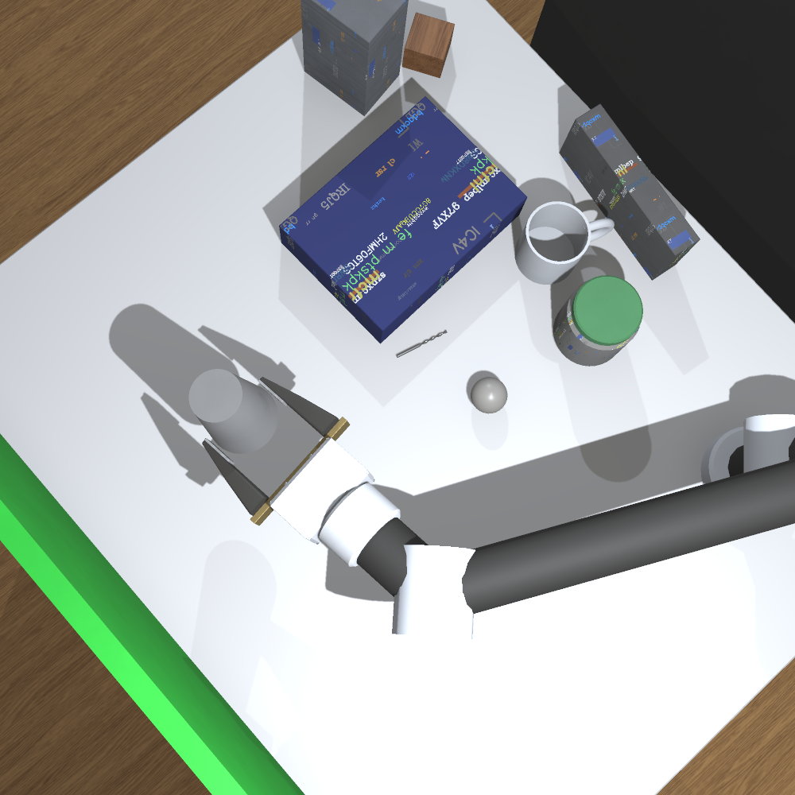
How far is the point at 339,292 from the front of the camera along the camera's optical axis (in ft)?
4.072

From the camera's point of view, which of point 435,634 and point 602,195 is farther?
point 602,195

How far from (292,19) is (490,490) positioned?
4.407 ft

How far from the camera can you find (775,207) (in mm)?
1847

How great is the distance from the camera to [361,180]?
4.084 feet

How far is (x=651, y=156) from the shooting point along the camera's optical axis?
2.050 meters

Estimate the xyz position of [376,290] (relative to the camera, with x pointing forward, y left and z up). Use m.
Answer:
(1.222, 0.022, 0.113)

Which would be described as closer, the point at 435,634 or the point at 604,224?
the point at 435,634

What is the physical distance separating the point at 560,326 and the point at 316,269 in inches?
10.66

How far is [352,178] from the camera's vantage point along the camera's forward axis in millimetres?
1245

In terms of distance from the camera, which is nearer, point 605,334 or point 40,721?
point 605,334

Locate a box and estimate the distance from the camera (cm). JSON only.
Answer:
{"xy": [401, 219], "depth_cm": 123.9}

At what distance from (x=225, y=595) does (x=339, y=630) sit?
0.126 m

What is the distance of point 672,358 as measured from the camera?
1.288m

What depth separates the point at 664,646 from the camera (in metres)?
1.227

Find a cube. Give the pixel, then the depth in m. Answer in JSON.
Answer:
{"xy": [428, 44], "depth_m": 1.293}

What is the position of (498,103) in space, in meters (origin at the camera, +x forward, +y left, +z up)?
(1.334, -0.116, 0.340)

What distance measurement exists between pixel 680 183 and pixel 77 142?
1.119 metres

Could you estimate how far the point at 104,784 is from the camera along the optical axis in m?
1.964
